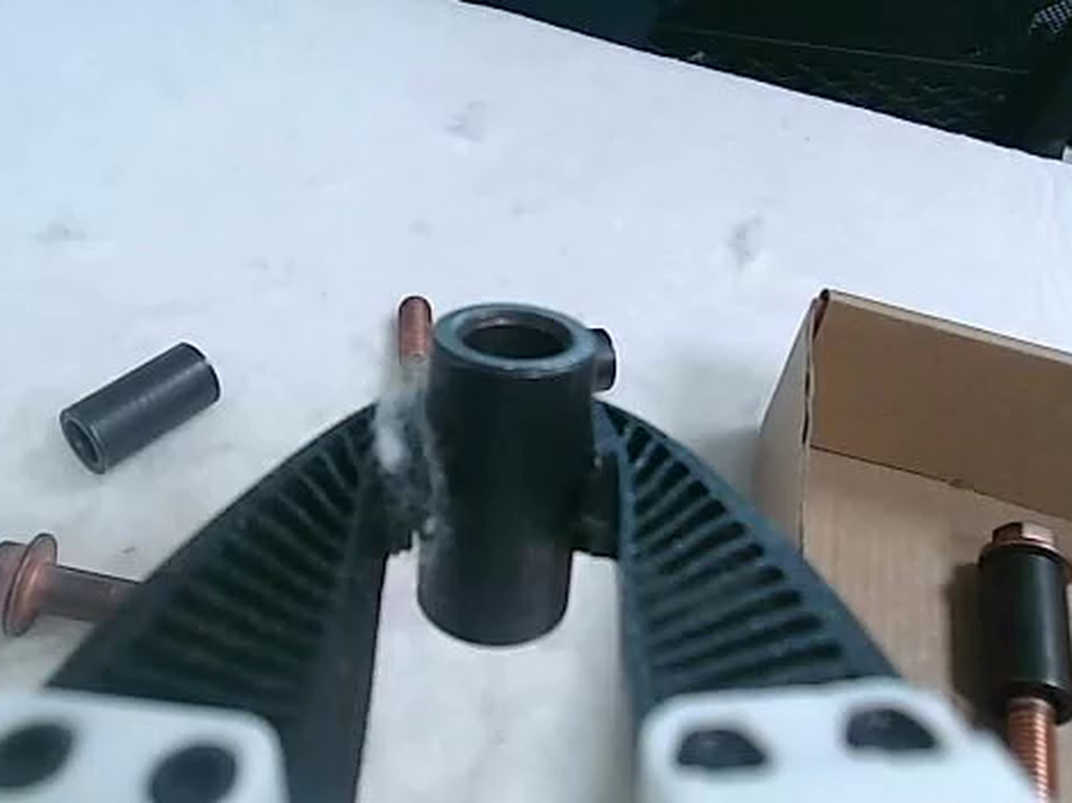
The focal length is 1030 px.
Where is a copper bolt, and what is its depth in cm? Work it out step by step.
Position in the image: (23, 585)
Edge pixels: (45, 535), (59, 614)
Size in the image = √((59 − 45)² + (614 − 535)²) = 80 px
Physical size ≈ 1.6 cm
Depth = focal length × physical size / size in the image = 1030 × 1.6 / 80 = 20.6 cm
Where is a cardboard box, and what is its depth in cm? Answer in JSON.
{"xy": [915, 432], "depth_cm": 27.8}
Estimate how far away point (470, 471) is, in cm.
11.6
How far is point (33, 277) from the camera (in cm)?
30.0
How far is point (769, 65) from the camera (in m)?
0.745
